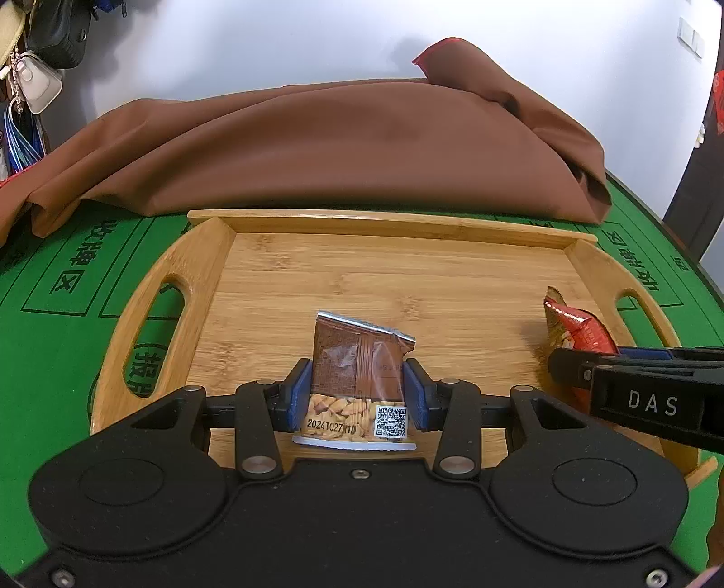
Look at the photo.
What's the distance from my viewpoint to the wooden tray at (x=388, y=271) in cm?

23.7 cm.

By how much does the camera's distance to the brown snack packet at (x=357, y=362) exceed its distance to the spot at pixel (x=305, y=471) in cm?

9.6 cm.

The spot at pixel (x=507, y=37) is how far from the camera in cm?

59.7 cm.

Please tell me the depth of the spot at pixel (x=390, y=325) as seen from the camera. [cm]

20.3 cm.

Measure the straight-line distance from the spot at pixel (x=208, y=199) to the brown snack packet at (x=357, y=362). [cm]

22.5 cm.

